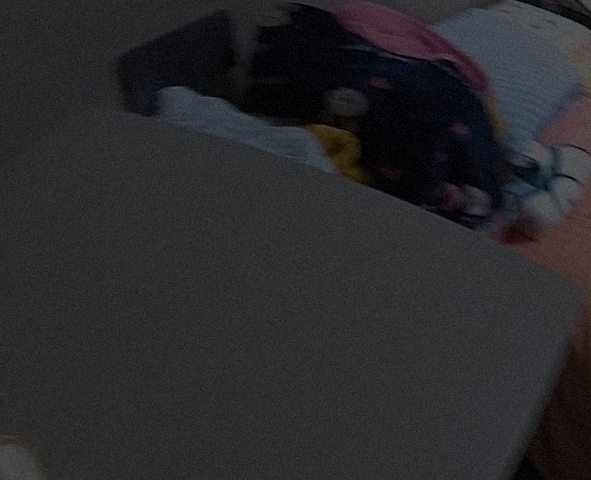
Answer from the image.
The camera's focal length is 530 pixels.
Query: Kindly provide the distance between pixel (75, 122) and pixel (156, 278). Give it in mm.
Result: roughly 276 millimeters
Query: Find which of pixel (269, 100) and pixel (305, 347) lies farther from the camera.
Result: pixel (269, 100)
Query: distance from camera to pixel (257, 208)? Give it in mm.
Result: roughly 373 millimeters
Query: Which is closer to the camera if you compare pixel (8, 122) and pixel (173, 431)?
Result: pixel (173, 431)
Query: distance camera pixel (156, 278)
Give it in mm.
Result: roughly 327 millimeters
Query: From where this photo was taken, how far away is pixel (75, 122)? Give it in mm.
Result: roughly 509 millimeters
